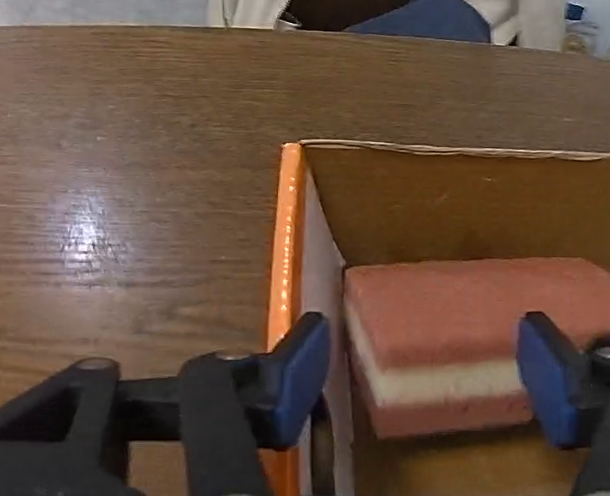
Estimate how far the spot at pixel (255, 71) lies from the spot at pixel (247, 200) in the physical scene. -> Somewhere around 10.5 cm.
What's the camera's distance to the spot at pixel (87, 14)? -> I'd estimate 180.2 cm.
the spot at pixel (255, 71) further than 60 cm from cam -> no
The spot at pixel (247, 200) is how far from the camera? -> 29.4 cm, roughly.
how far between the spot at pixel (43, 89) and the spot at pixel (87, 14) -> 167.6 cm
distance camera the spot at pixel (53, 57) -> 36.1 cm or so.
Please give distance of the spot at pixel (307, 46) from the spot at pixel (263, 136). -> 9.2 cm
